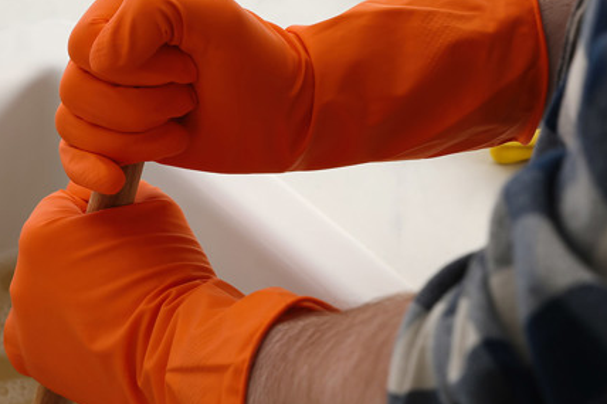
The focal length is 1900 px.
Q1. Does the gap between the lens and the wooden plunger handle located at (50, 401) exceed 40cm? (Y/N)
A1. Y

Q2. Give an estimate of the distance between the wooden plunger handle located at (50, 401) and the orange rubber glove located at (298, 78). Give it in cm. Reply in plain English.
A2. Close to 20.9cm.

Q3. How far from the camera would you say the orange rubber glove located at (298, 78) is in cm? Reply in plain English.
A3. Somewhere near 96.3cm.

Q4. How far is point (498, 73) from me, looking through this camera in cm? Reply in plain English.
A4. Roughly 98.6cm from the viewpoint.

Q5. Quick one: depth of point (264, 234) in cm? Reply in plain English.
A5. Its depth is about 108.6cm.

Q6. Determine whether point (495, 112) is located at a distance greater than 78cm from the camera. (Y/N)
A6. Y

